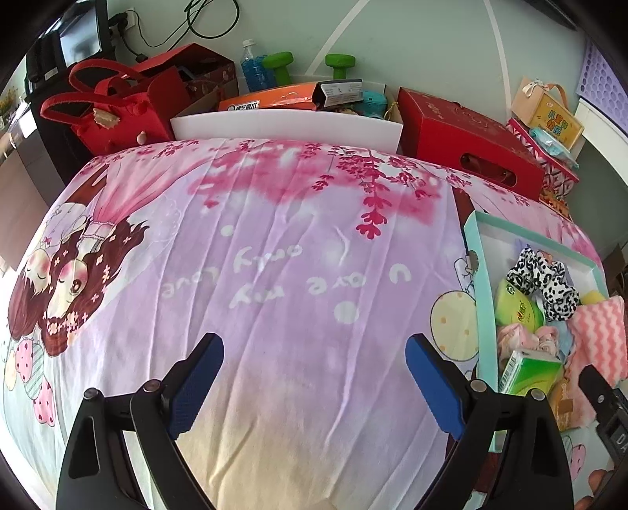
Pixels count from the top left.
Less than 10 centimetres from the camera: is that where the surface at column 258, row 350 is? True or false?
false
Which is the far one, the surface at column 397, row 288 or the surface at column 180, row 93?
the surface at column 180, row 93
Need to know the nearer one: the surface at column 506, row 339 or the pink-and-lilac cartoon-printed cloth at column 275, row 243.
the surface at column 506, row 339
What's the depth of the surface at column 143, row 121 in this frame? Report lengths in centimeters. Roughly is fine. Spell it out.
thirty centimetres
